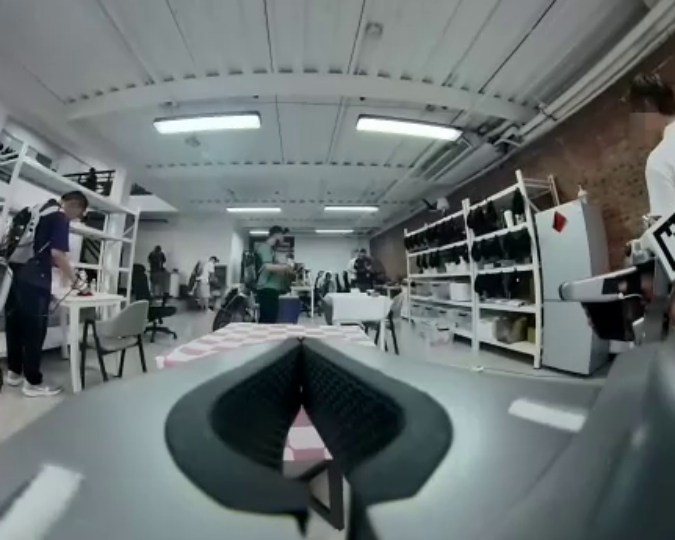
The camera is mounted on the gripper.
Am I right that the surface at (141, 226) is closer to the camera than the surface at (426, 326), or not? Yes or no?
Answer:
No.
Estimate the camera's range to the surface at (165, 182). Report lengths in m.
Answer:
3.73 m.
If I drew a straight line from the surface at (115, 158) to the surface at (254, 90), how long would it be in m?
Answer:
2.77 m.
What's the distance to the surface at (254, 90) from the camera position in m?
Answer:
1.70 m.
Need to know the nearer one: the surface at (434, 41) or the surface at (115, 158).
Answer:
The surface at (434, 41).
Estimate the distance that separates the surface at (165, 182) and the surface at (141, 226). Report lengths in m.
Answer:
1.89 m.
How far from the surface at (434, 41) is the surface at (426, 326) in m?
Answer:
3.69 m.
